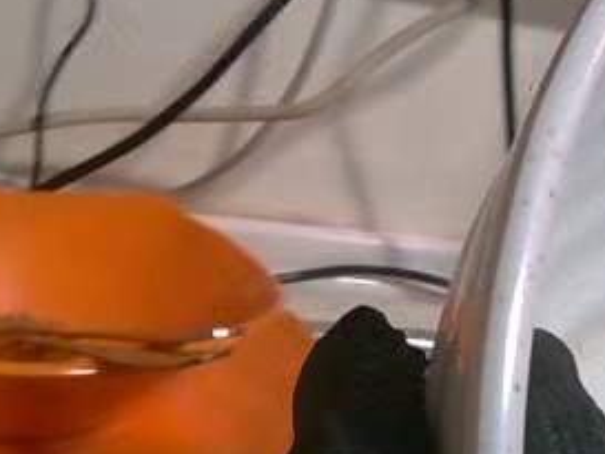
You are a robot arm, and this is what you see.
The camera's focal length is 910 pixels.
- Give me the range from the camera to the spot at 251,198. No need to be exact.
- 0.53 meters
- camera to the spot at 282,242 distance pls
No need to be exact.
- 0.53 meters
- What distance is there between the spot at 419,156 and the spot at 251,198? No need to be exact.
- 0.10 meters
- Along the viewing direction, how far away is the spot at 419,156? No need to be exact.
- 0.54 meters
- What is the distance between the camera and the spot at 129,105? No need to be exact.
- 0.49 meters
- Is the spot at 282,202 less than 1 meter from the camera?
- Yes
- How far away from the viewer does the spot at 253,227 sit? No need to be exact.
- 0.53 meters
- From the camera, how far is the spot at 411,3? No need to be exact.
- 0.51 meters
